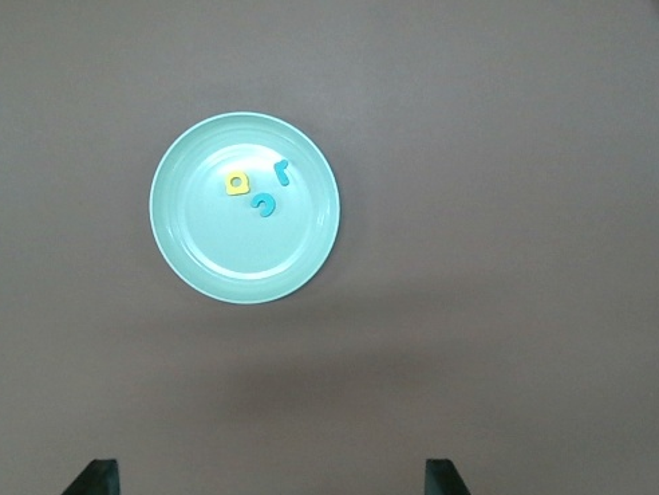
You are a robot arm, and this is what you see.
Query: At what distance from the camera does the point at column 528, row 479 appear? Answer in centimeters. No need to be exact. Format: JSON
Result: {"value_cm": 61}
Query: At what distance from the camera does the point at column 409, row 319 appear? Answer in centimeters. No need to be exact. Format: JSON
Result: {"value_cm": 58}
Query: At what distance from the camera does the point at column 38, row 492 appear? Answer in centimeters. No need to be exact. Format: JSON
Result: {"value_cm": 59}
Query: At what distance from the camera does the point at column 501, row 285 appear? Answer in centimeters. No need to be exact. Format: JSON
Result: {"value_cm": 58}
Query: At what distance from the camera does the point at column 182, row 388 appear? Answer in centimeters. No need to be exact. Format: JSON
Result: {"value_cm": 58}
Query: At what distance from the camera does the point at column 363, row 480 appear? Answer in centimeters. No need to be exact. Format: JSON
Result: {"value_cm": 60}
